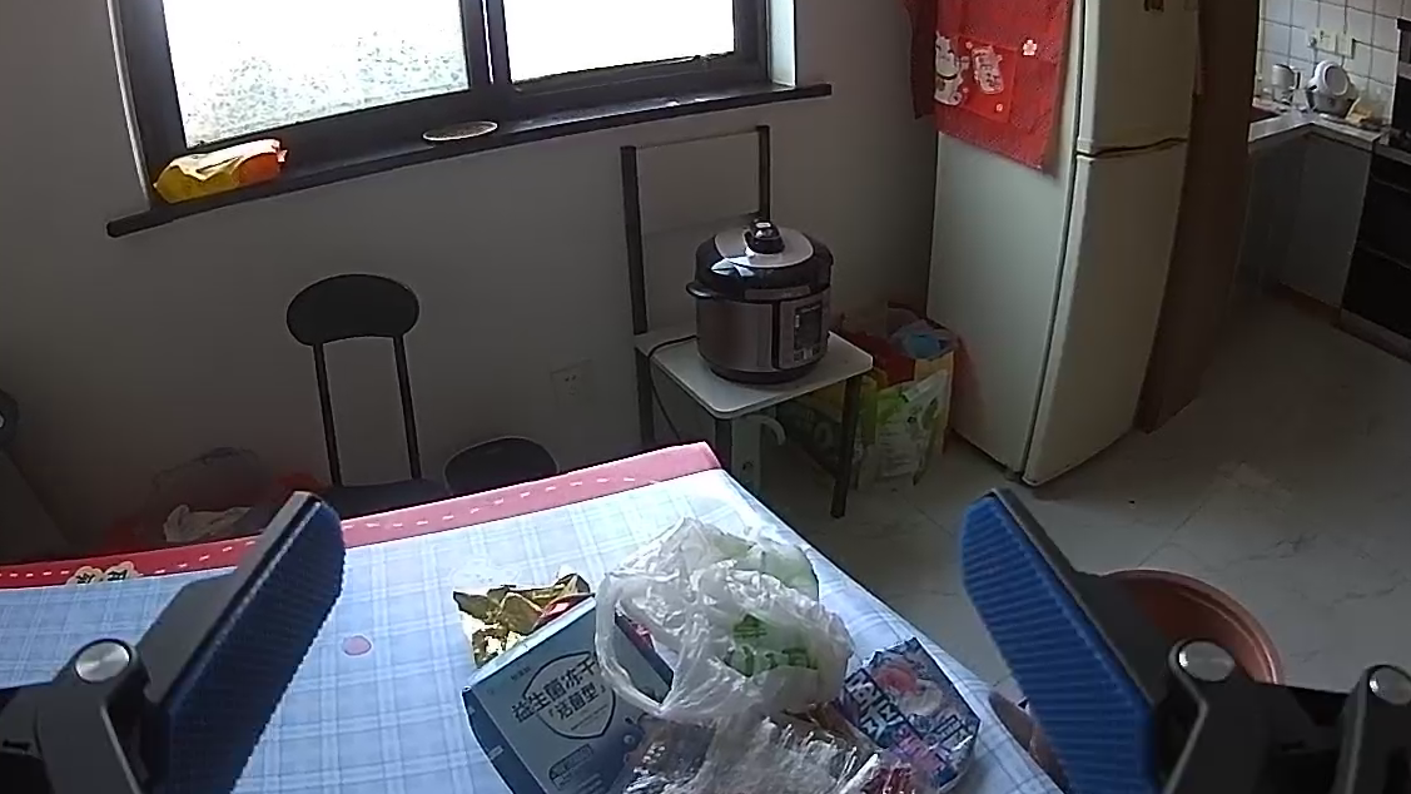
Which is nearer in depth, the gold wrapper or the black chair? -> gold wrapper
Say how far the fridge at (1059, 184) is from the small blue packet at (910, 699). I need it in centimetres. Just the number. -> 132.8
I need to know which is nearer the camera, the rice cooker or the blue carton. -> blue carton
Not the length, the width: how wide is the rice cooker in centimetres? Just the number. -> 26.4
